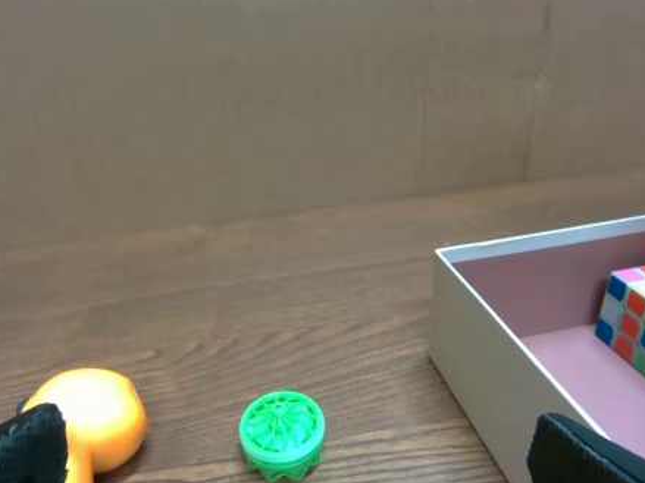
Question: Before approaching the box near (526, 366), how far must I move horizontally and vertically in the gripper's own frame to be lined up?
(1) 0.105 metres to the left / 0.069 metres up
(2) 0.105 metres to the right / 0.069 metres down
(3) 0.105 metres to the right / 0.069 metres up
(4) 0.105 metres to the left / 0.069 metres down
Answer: (2)

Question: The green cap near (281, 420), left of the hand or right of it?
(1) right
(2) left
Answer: (2)

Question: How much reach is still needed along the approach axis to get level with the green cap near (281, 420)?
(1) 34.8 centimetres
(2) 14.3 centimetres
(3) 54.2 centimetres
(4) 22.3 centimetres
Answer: (2)

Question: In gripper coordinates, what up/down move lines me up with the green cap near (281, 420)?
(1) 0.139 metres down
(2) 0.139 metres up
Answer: (1)

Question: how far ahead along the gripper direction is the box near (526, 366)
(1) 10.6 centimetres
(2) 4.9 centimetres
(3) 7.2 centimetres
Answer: (1)

